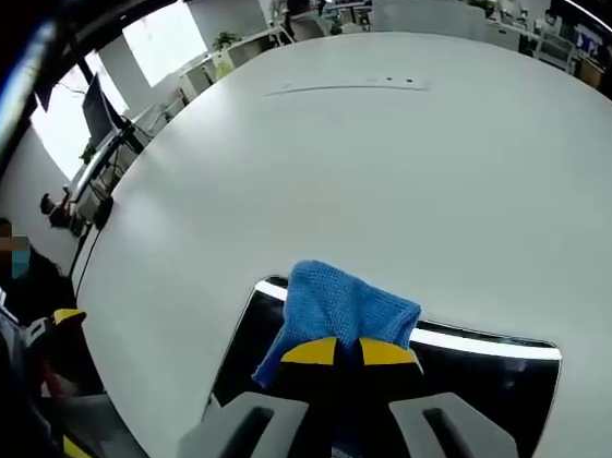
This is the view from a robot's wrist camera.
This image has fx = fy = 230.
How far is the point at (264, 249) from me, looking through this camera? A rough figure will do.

Looks like 19 cm.

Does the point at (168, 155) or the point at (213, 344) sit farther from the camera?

The point at (168, 155) is the more distant one.

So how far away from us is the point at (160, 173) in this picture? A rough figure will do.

The camera is 38 cm from the point at (160, 173).

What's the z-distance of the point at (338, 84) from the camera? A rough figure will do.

About 35 cm from the camera.

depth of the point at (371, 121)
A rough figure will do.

Approximately 25 cm.

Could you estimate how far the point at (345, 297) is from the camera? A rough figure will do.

11 cm or so.

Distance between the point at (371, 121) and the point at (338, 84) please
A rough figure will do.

About 16 cm apart.

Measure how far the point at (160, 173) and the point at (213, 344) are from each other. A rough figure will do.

It's about 36 cm.

